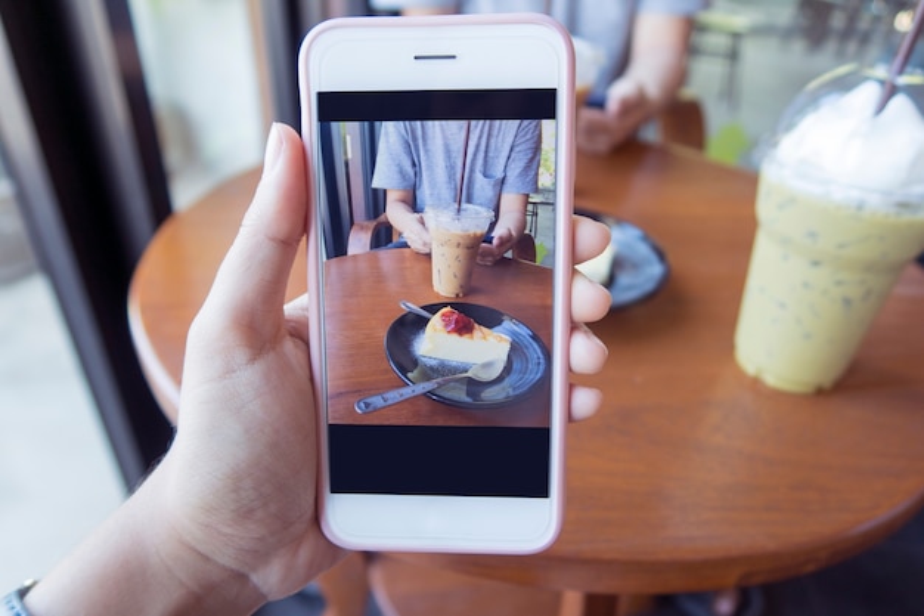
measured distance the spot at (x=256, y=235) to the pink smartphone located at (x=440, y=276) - 0.049 meters
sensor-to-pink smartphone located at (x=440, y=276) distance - 0.246 meters
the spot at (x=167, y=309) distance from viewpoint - 0.331 meters
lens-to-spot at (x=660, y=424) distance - 0.284 meters
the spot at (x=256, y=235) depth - 0.240 meters
